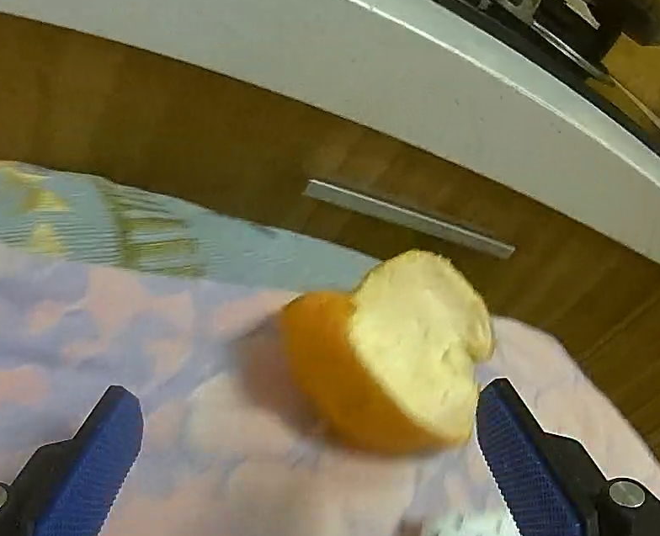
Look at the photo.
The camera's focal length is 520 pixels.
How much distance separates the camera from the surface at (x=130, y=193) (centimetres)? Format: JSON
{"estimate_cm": 20.6}
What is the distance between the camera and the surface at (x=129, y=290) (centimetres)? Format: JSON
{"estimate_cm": 17.0}
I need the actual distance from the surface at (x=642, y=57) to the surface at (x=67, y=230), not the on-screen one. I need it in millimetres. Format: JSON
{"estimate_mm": 1012}
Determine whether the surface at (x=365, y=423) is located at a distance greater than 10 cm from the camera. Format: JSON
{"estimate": true}
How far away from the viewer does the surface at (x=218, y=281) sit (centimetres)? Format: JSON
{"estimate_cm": 19.4}
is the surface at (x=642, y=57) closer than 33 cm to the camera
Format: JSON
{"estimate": false}
